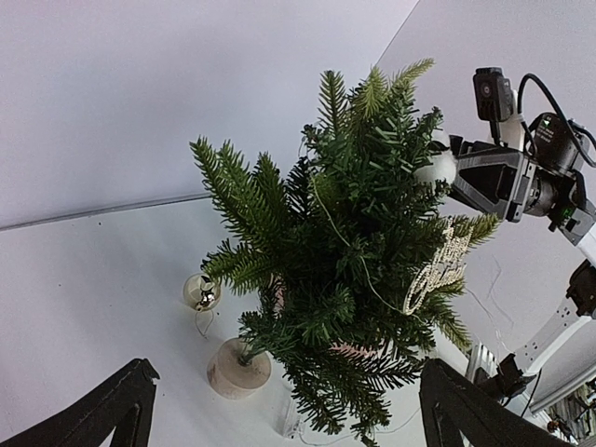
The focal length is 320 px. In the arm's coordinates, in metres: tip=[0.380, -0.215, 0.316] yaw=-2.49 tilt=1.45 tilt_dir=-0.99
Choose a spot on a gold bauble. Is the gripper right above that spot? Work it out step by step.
Gold bauble: pixel (200, 291)
Spot straight below the gripper: below the image
Gap right in the image ≈ -0.002 m
Gap up in the image ≈ 0.254 m
Image right, in the arm's axes = (cos(yaw), sin(yaw)) = (cos(-2.49), sin(-2.49)) = (-0.795, -0.606)
Image up, in the arm's axes = (-sin(yaw), cos(yaw)) = (0.606, -0.795)
Move = gap right · image right + gap up · image up = -0.002 · (-0.795, -0.606) + 0.254 · (0.606, -0.795) = (0.156, -0.201) m
New position = tip + move = (0.380, -0.215) + (0.156, -0.201) = (0.536, -0.416) m
Length of the move = √(0.156² + (-0.201)²) = 0.254 m
Lined up (within 0.02 m)? 0.254 ≥ 0.02, so no
